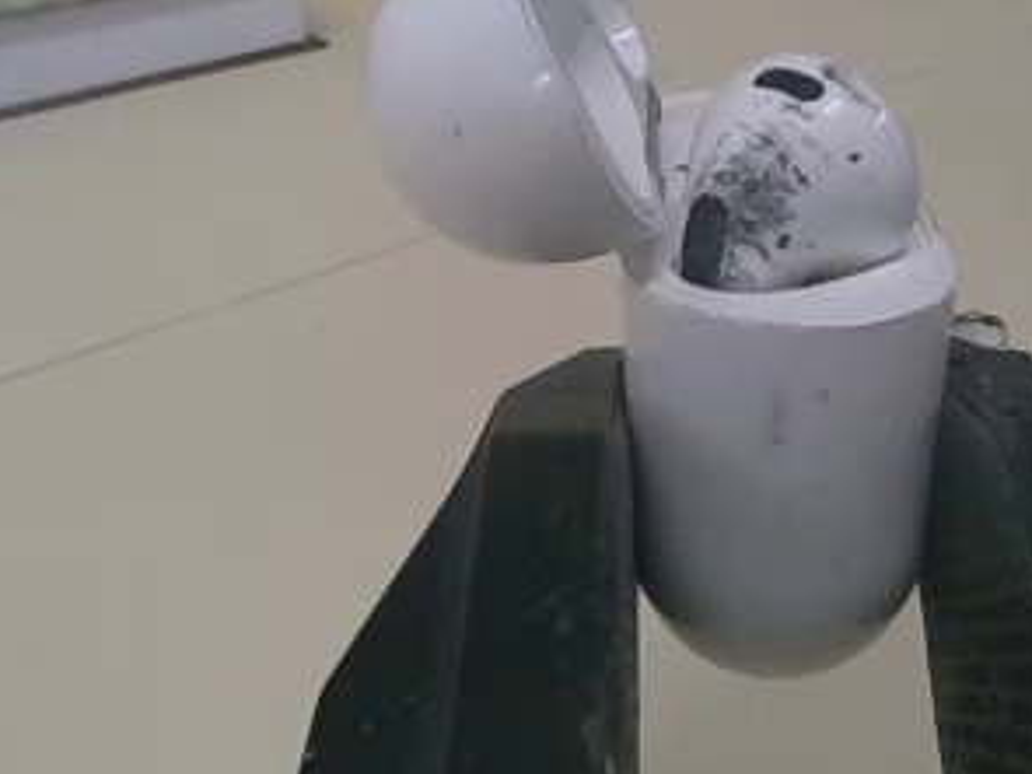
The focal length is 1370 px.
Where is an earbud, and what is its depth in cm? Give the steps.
Location: (795, 197)
Edge pixels: (687, 175), (918, 175)
Apparent span = 918 - 687 = 231 px
Real span ~ 1.3 cm
Depth = focal length * real span / apparent span = 1370 * 1.3 / 231 = 7.7 cm
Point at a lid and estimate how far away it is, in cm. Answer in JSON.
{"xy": [509, 82], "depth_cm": 7.0}
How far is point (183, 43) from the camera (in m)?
0.454
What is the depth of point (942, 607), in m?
0.083
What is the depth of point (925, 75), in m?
0.484
